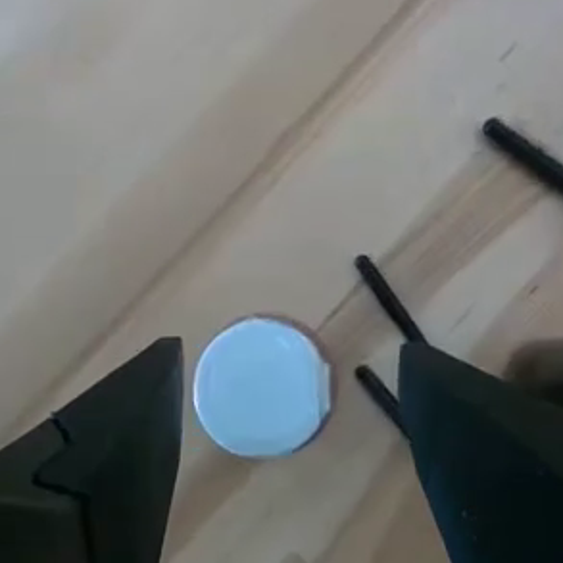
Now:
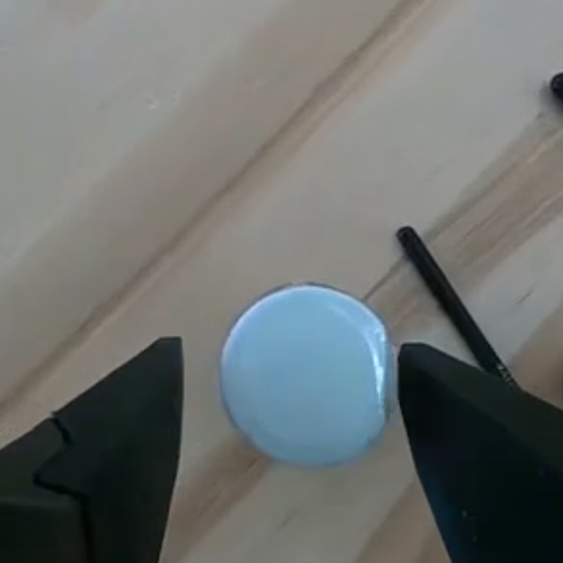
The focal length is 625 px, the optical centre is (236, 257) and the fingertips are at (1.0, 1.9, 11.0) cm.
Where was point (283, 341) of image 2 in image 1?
[242, 368]
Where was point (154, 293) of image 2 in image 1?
[147, 318]
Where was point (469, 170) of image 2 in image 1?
[416, 203]
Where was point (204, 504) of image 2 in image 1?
[196, 503]
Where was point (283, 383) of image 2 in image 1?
[243, 395]
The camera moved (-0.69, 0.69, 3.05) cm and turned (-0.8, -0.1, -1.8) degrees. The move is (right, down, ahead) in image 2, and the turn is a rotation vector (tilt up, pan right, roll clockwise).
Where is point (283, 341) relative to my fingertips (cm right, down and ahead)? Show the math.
Match in image 1: (242, 368)
Lens distortion: small
Corrected for the turn = (242, 368) rotated by (0.8, 0.1, 1.8) degrees = (240, 359)
Disparity in x = 240 - 283 = -43 px
Pixels from centre = 240 - 236 = 4 px
Depth = (focal length * move right - pixels from centre * move ahead) / disparity = (625 * (-0.69) - 4 * 3.05) / (-43) = (-431.25 - 12.2) / (-43) = -443.45 / (-43) = 10.3 cm
Right of the camera = (x - centre x) * depth / focal length = (283 - 236) * 10.3 / 625 = 0.8 cm
Down from the camera = (y - centre y) * depth / focal length = (341 - 257) * 10.3 / 625 = 1.4 cm
From the fingertips = (right, down, depth) - fingertips = (0.8, 1.4, 10.3) - (1.0, 1.9, 11.0) = (-0.2, -0.5, -0.7) cm
Between the fingers? yes
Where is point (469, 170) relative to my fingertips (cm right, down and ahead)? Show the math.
Match in image 1: (416, 203)
Lens distortion: small
Corrected for the turn = (416, 203) rotated by (0.8, 0.1, 1.8) degrees = (419, 200)
Disparity in x = 419 - 469 = -50 px
Pixels from centre = 419 - 236 = 183 px
Depth = (focal length * move right - pixels from centre * move ahead) / disparity = (625 * (-0.69) - 183 * 3.05) / (-50) = (-431.25 - 558.15) / (-50) = -989.4 / (-50) = 19.8 cm
Right of the camera = (x - centre x) * depth / focal length = (469 - 236) * 19.8 / 625 = 7.4 cm
Down from the camera = (y - centre y) * depth / focal length = (170 - 257) * 19.8 / 625 = -2.8 cm
From the fingertips = (right, down, depth) - fingertips = (7.4, -2.8, 19.8) - (1.0, 1.9, 11.0) = (6.4, -4.7, 8.8) cm
Between the fingers? no
